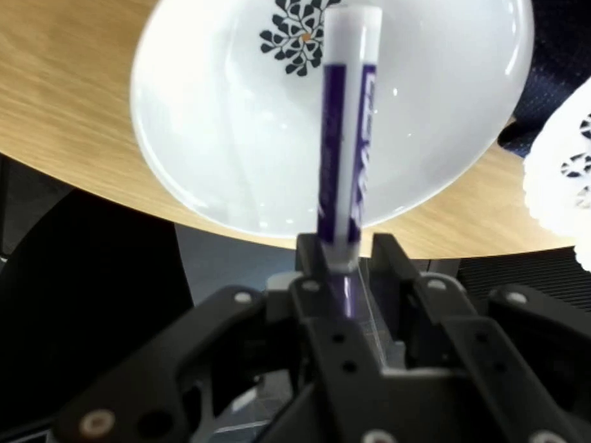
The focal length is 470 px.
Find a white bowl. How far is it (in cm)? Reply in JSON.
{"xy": [228, 140], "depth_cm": 21.6}
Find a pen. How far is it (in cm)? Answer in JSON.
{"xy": [341, 140], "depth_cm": 14.0}
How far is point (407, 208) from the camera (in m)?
0.218
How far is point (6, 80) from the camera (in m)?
0.222
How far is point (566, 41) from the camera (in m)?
0.179
